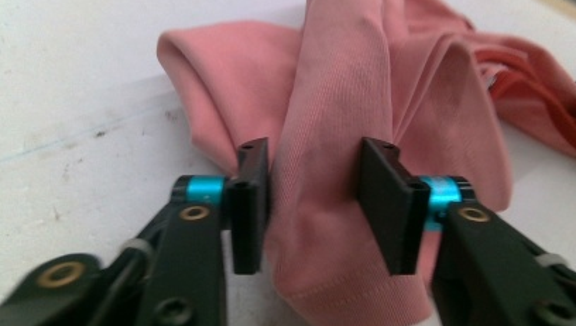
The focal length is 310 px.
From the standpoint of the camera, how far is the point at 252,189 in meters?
0.073

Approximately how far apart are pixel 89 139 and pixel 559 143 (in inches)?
10.15

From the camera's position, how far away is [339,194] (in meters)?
0.102

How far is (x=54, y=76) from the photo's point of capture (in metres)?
0.156

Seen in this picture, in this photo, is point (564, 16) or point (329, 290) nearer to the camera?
point (329, 290)

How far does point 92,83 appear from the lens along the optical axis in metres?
0.158

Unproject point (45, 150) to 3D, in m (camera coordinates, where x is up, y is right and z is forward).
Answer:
(0.006, -0.105, 0.132)

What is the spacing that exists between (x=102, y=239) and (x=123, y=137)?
4.9cm

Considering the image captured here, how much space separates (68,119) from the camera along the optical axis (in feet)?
0.470

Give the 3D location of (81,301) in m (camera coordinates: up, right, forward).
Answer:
(-0.023, -0.034, 0.050)

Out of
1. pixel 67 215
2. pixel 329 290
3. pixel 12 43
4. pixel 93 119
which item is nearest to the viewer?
pixel 329 290

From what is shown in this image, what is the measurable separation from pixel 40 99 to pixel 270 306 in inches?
5.72

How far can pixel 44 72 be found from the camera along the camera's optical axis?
157 millimetres

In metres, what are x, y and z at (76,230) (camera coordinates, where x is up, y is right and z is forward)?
(-0.026, -0.080, 0.115)

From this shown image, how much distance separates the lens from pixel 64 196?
0.122 meters

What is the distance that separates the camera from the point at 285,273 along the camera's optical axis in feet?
0.298

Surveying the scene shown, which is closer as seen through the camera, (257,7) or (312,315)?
(312,315)

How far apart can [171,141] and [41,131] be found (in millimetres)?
57

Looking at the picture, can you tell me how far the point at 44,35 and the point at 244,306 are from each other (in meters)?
0.186

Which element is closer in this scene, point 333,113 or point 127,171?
point 333,113

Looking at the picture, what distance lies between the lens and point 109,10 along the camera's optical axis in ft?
0.643

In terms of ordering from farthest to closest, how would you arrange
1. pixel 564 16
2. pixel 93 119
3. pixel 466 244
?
1. pixel 564 16
2. pixel 93 119
3. pixel 466 244
